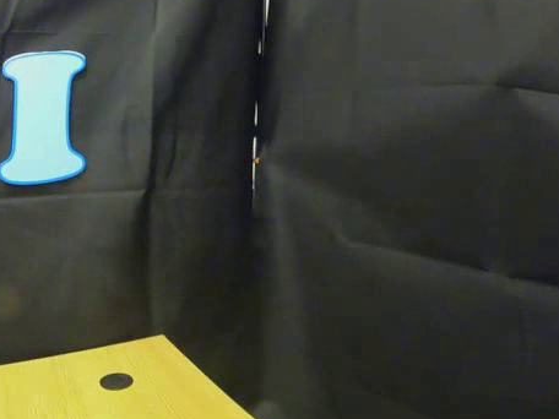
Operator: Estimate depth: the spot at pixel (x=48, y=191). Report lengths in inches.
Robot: 24.8
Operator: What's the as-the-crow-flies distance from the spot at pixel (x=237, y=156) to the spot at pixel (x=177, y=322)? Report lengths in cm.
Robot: 44.2
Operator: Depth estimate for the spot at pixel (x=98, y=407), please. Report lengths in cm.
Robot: 42.1
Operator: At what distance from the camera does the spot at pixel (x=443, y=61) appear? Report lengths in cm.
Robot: 67.9
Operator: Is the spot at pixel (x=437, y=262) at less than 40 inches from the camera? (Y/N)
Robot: Y
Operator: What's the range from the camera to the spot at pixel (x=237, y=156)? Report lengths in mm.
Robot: 926
